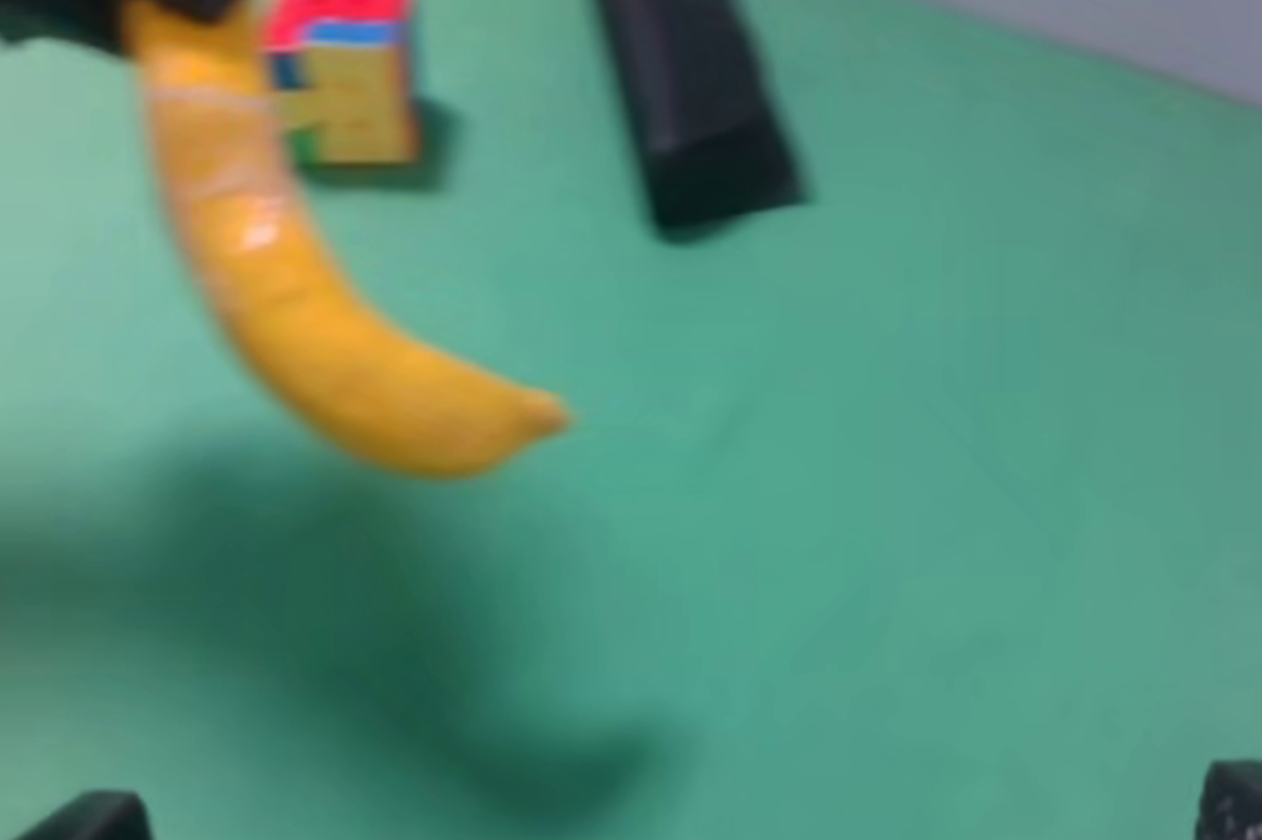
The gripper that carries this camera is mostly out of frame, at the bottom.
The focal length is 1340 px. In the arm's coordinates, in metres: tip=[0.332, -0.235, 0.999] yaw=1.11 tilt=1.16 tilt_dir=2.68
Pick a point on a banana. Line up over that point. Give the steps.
Banana: pixel (288, 299)
Where the gripper would land: below the picture
Offset right in the picture ≈ -0.076 m
Offset up in the picture ≈ 0.201 m
Picture right, in the arm's axes = (cos(yaw), sin(yaw)) = (cos(1.11), sin(1.11)) = (0.445, 0.896)
Picture up, in the arm's axes = (-sin(yaw), cos(yaw)) = (-0.896, 0.445)
Move = offset right × picture right + offset up × picture up = -0.076 × (0.445, 0.896) + 0.201 × (-0.896, 0.445) = (-0.214, 0.021) m
Target = tip + move = (0.332, -0.235) + (-0.214, 0.021) = (0.118, -0.214) m
Length of the move = √((-0.214)² + 0.021²) = 0.215 m
Lined up to begin with (within 0.02 m)? 0.215 ≥ 0.02, so no
